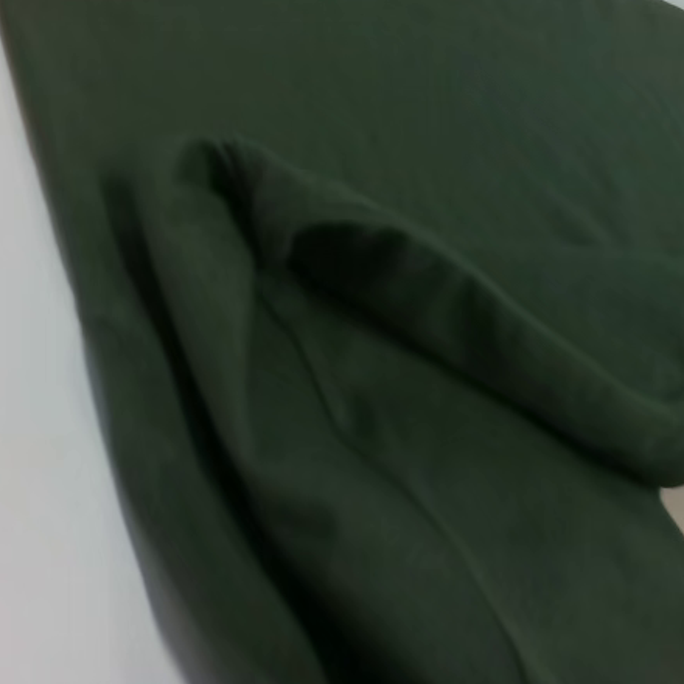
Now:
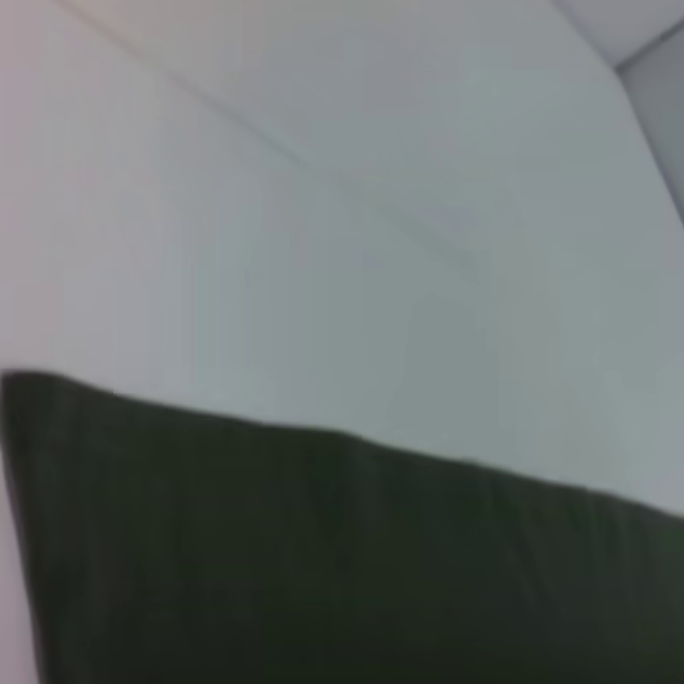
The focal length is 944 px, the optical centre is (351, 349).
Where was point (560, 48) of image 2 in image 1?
out of view
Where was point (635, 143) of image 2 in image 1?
out of view
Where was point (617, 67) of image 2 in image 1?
out of view
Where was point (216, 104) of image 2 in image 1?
out of view
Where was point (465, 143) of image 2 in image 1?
out of view
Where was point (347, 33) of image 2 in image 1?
out of view
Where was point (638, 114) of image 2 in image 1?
out of view
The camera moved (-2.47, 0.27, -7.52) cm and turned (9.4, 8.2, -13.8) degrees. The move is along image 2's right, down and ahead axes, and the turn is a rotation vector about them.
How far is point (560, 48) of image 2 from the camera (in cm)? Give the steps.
In image 1: out of view, so can't triangulate
Estimated depth ~ 103.1 cm
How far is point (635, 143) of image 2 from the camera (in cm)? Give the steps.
In image 1: out of view, so can't triangulate
Estimated depth ~ 110.3 cm
